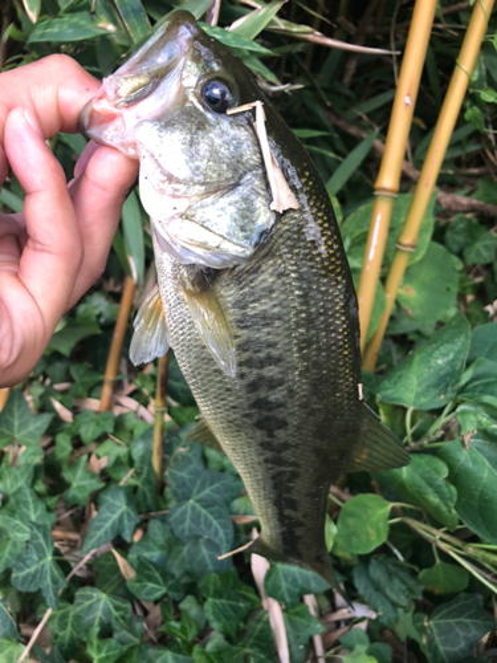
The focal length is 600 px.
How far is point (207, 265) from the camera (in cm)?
26.3
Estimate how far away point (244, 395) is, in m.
0.289
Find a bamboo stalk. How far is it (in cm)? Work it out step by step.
Pixel: (159, 417)
Edges: (157, 491), (166, 353)
Span in pixels = sqrt((166 - 157)**2 + (491 - 353)**2) = 138 px
Real span ~ 8.7 cm
Distance from the camera = focal length * real span / span in pixels = 600 * 8.7 / 138 = 37.8 cm
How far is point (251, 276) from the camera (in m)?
0.264
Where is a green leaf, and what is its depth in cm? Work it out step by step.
Pixel: (430, 369)
Edges: (398, 403), (468, 325)
Span in pixels = sqrt((468 - 398)**2 + (403 - 325)**2) = 105 px
Real span ~ 6.2 cm
Distance from the camera = focal length * real span / span in pixels = 600 * 6.2 / 105 = 35.4 cm
